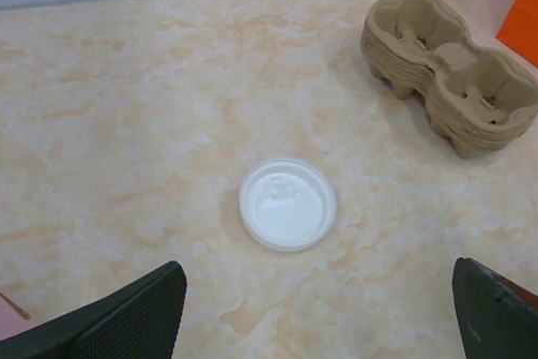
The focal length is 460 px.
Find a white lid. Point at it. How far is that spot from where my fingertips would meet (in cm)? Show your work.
Where the fingertips would meet: pixel (318, 270), depth ≈ 14.9 cm
White lid: pixel (287, 194), depth ≈ 45.5 cm
Forward = object depth - fingertip depth = 45.5 - 14.9 = 30.6 cm
Right of the fingertips ≈ -3.1 cm
Down from the fingertips ≈ -3.5 cm
Distance = sqrt(forward^2 + right^2 + down^2) = sqrt(30.6^2 + (-3.1)^2 + (-3.5)^2) = 31.0 cm
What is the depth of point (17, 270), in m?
0.408
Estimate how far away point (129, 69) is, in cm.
54.3
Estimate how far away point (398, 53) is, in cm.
49.1
